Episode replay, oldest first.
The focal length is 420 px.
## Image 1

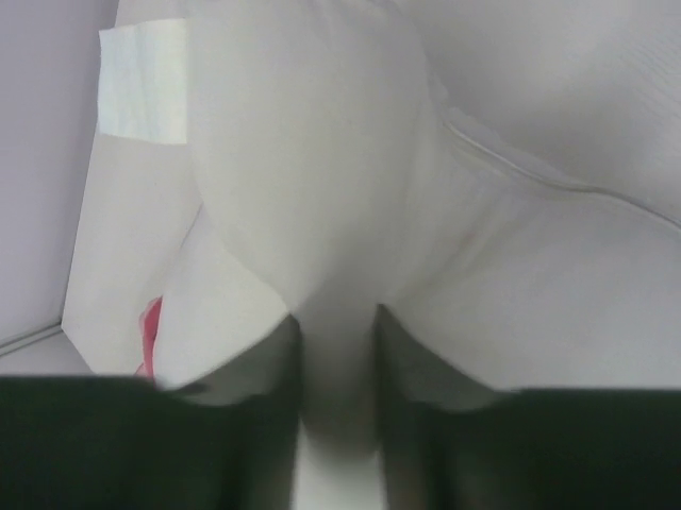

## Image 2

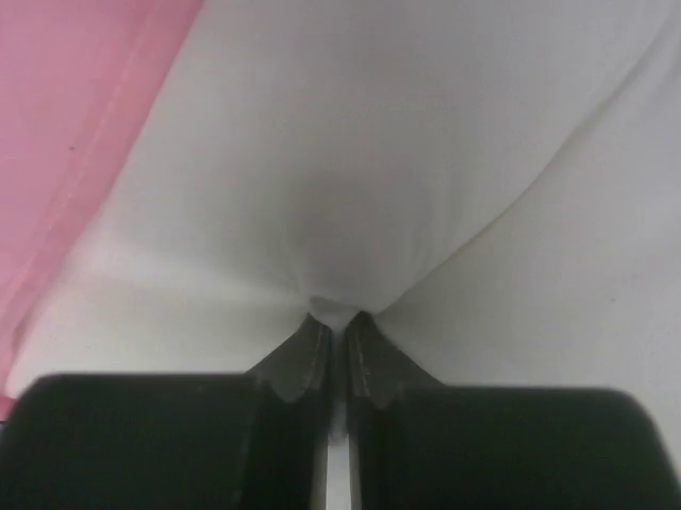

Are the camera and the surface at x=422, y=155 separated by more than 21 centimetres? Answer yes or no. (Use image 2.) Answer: no
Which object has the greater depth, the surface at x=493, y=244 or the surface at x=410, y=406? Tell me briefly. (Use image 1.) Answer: It would be the surface at x=493, y=244.
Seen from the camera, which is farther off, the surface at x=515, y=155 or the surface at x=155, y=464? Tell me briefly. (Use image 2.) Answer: The surface at x=515, y=155 is the farther one.
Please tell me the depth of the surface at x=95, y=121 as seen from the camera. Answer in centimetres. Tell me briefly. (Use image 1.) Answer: That's 65.4 centimetres.
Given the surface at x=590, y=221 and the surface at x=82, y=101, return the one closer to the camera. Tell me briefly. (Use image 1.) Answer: The surface at x=590, y=221 sits closer.
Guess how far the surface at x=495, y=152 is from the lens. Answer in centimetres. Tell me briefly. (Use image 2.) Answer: 11.3 centimetres from the camera.
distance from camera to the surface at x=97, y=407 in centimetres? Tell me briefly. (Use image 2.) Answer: It's 3.2 centimetres away.
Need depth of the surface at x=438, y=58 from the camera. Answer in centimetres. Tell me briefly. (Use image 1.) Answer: 32.5 centimetres from the camera.
